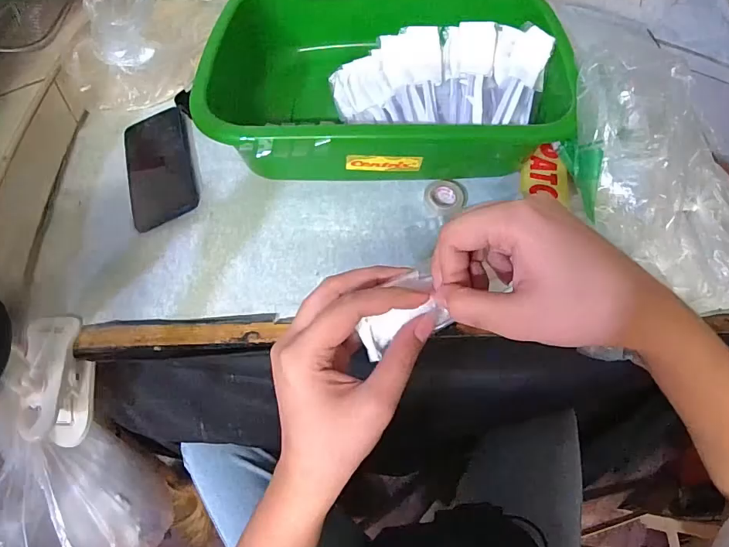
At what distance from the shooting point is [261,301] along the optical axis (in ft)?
1.50

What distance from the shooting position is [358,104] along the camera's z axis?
0.51m

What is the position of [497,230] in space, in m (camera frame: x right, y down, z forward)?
(0.064, -0.022, 0.225)

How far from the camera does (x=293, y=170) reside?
47.2 cm

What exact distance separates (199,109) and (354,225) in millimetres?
201

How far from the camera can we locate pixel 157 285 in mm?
465

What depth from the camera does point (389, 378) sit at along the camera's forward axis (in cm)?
25.6

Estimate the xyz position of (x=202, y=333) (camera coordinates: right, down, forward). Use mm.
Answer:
(-161, 54, 446)

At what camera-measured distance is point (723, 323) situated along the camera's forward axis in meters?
0.44

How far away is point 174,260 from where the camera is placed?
1.572ft

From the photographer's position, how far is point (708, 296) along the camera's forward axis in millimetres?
415

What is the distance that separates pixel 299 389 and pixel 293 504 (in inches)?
3.03

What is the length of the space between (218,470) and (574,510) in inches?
19.26

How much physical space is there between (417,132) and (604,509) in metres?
1.07

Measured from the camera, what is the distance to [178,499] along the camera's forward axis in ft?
3.12

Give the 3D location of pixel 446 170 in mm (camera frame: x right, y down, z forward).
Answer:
(86, -113, 502)
